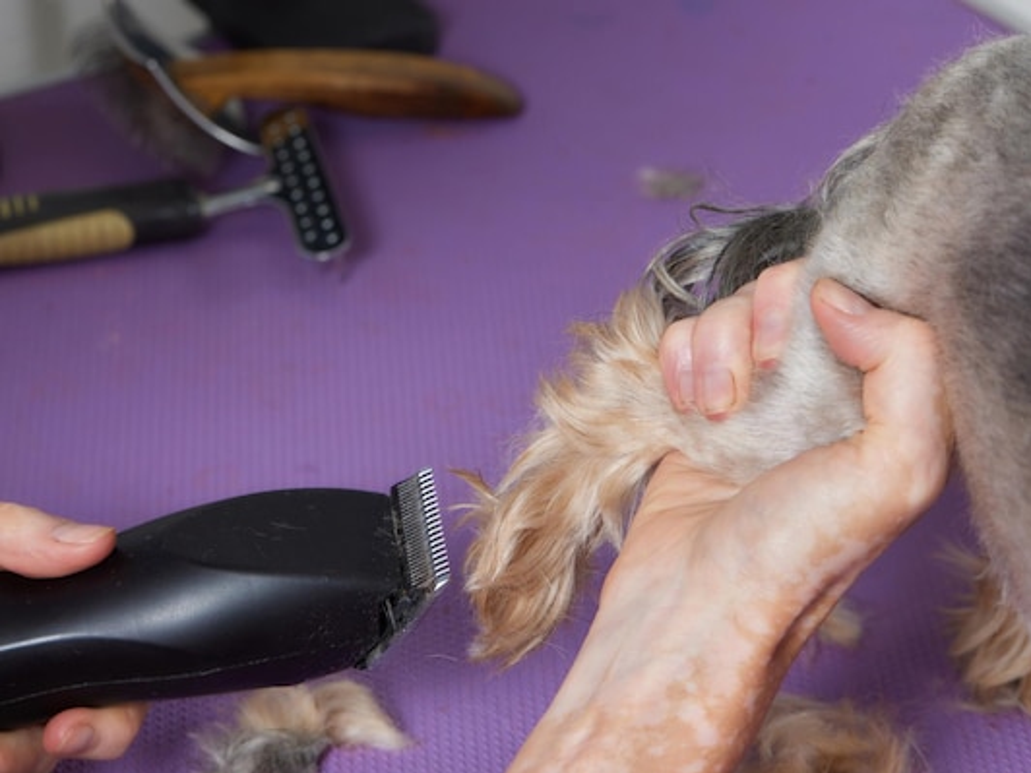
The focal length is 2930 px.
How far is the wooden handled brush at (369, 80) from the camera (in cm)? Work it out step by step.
Opposite edges: (174, 77), (516, 88)
Real span parallel to the image plane ≈ 14.6 cm
Span in the image = sqrt((516 - 174)^2 + (88 - 77)^2) = 342 px
Depth = focal length * real span / span in the image = 2930 * 14.6 / 342 = 125.1 cm
